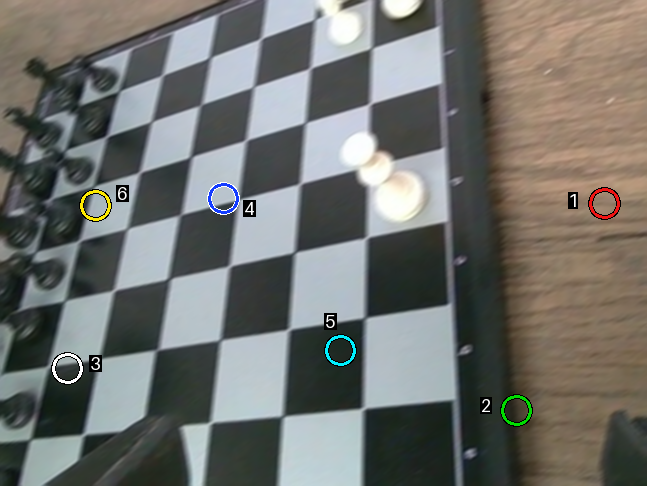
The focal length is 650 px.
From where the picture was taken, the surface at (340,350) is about 23 cm away.
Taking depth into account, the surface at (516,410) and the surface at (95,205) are 23 cm apart.
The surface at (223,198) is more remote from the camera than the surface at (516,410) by 9 cm.
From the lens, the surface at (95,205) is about 34 cm away.
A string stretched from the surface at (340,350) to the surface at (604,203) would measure 11 cm.
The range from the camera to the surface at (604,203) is 22 cm.
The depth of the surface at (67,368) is 30 cm.
